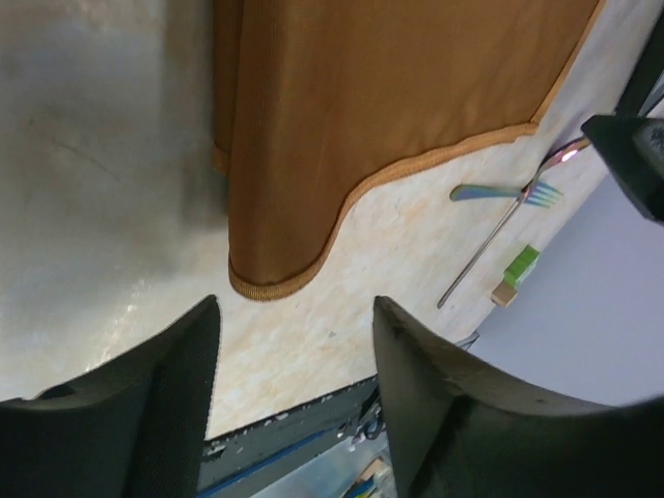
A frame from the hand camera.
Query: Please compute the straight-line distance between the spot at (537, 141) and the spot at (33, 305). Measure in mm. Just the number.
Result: 345
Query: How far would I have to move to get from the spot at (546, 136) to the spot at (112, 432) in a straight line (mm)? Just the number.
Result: 371
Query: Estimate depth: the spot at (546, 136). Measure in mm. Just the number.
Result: 356
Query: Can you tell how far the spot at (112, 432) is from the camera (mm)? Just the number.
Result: 60
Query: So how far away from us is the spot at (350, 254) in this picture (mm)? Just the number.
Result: 242
